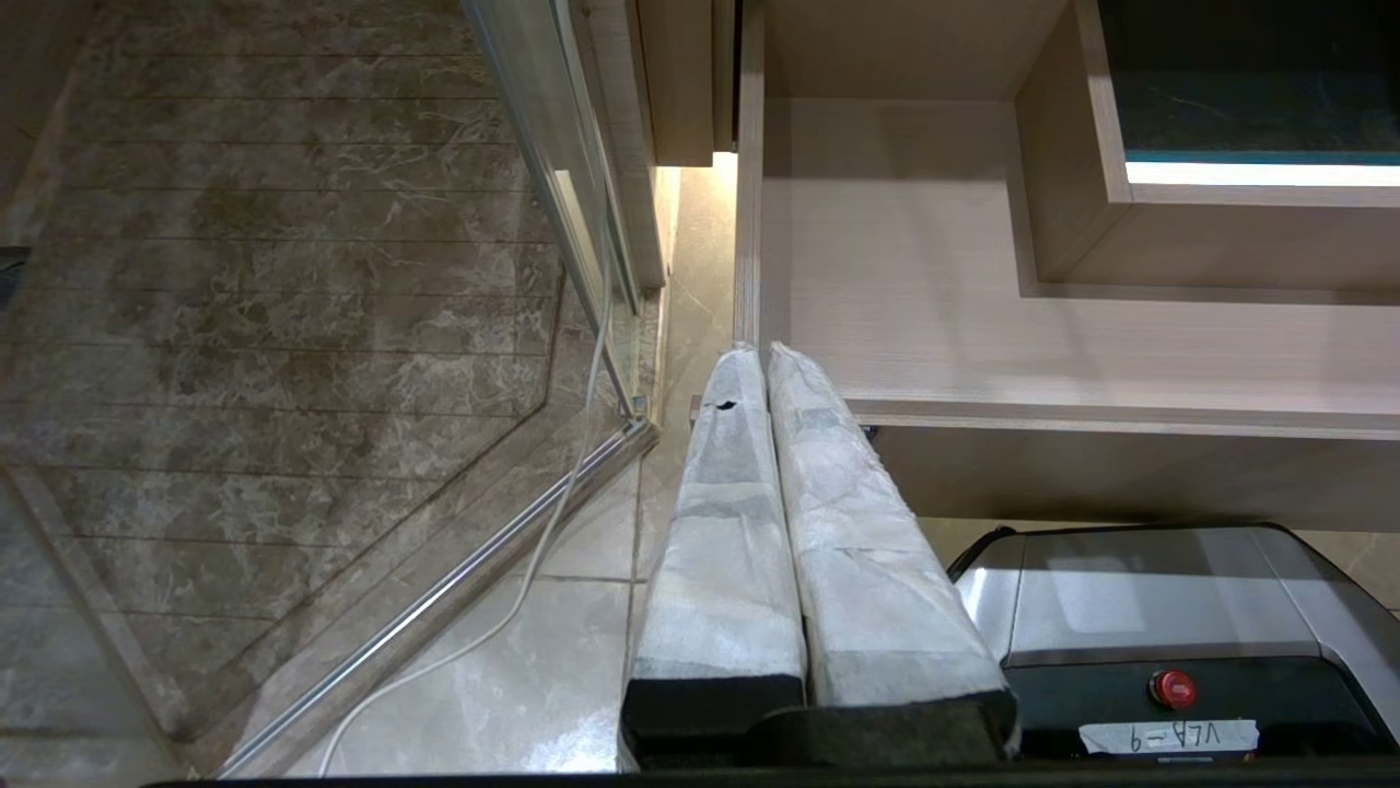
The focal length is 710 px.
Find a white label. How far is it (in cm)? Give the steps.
Location: (1168, 738)
Edge pixels: (1082, 740), (1258, 734)
Span in the image = sqrt((1258 - 1082)**2 + (740 - 734)**2) = 176 px
Physical span ~ 12.4 cm
Distance from the camera = focal length * physical span / span in the image = 710 * 12.4 / 176 = 50.0 cm
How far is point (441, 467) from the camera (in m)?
0.758
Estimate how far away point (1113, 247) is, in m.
0.518
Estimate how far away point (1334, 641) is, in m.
0.494
